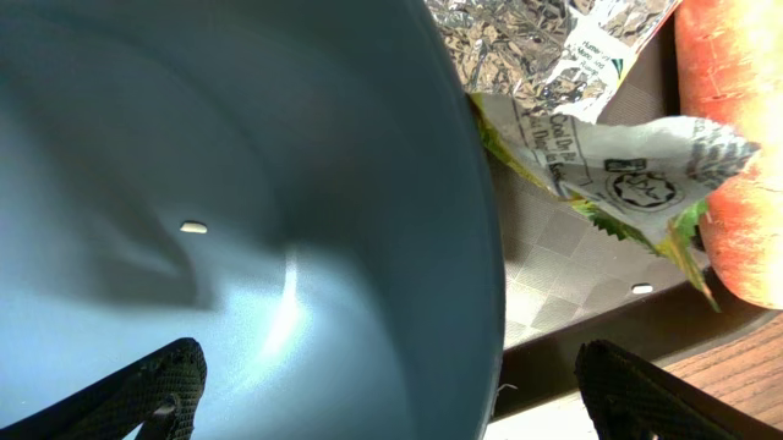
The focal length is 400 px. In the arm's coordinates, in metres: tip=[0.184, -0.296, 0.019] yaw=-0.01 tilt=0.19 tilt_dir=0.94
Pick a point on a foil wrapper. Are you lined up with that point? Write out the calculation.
Foil wrapper: pixel (542, 50)
Where the gripper would land: (382, 311)
Gap right in the image: about 0.036 m
Gap up in the image: about 0.071 m
Image right, in the arm's axes = (cos(yaw), sin(yaw)) = (cos(-0.01), sin(-0.01)) = (1.000, -0.010)
Image up, in the arm's axes = (-sin(yaw), cos(yaw)) = (0.010, 1.000)
Move = gap right * image right + gap up * image up = 0.036 * (1.000, -0.010) + 0.071 * (0.010, 1.000) = (0.037, 0.071) m
Target = tip + move = (0.184, -0.296) + (0.037, 0.071) = (0.221, -0.225) m
Distance to move = sqrt(0.037^2 + 0.071^2) = 0.080 m
Lined up (within 0.02 m)? 0.080 >= 0.02, so no
